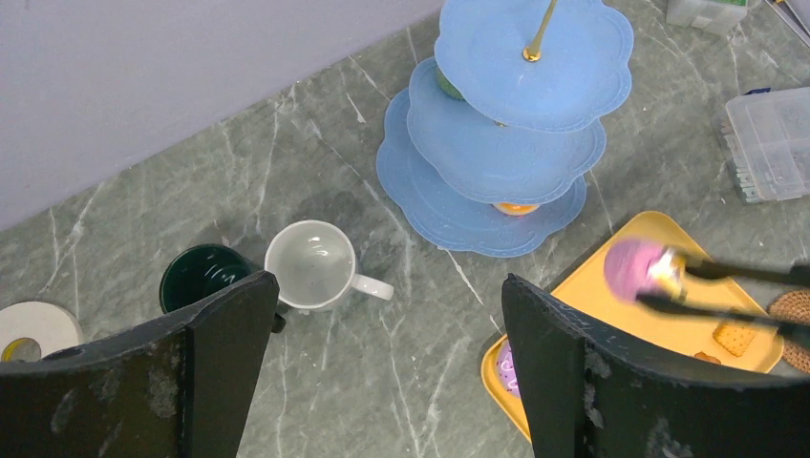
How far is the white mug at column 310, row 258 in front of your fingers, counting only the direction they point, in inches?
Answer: 7.1 in
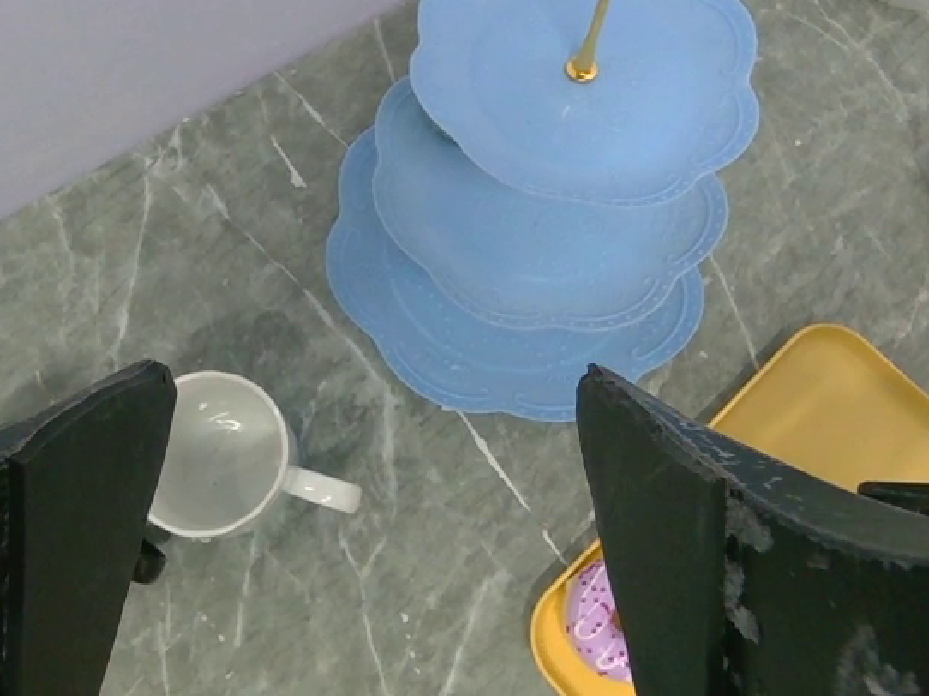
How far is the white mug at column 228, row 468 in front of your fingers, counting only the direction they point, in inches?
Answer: 4.6 in
